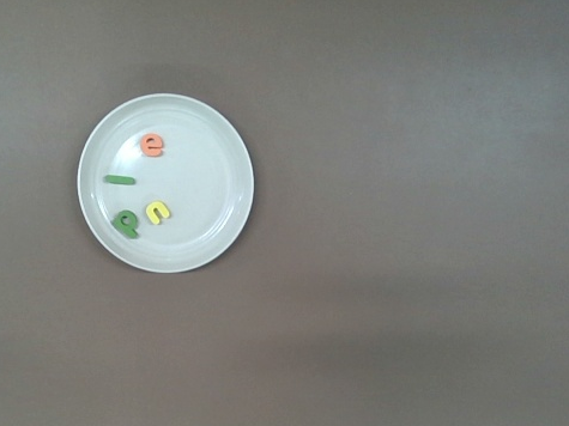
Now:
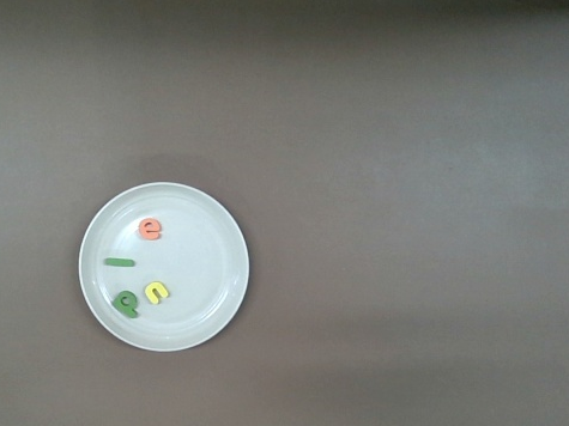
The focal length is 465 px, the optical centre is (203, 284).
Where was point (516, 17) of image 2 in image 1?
out of view
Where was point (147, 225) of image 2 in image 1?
[149, 141]
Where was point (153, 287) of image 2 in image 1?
[155, 207]
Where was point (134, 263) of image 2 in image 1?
[135, 182]
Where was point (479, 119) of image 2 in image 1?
[505, 34]
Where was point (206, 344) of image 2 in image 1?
[208, 266]
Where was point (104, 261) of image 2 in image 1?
[104, 178]
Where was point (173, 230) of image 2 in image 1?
[176, 147]
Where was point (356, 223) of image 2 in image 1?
[366, 145]
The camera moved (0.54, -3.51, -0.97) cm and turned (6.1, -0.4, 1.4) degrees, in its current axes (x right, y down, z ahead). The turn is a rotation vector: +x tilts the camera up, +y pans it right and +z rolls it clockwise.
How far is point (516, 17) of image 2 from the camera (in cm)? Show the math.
Match in image 1: out of view, so can't triangulate
Estimated depth ≈ 53.7 cm
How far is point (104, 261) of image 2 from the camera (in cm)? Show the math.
Match in image 1: (104, 178)
Lens distortion: small
With the camera's turn undone = (104, 178) rotated by (-6.1, 0.4, -1.4) degrees = (107, 231)
Shift in y = 231 − 261 = -30 px
Pixels from centre = 231 − 284 = -53 px
Depth = (focal length × move down − pixels from centre × move ahead) ÷ shift = (465 × (-3.51) − (-53) × (-0.97)) ÷ (-30) = (-1632.15 − 51.41) ÷ (-30) = -1683.56 ÷ (-30) = 56.1 cm
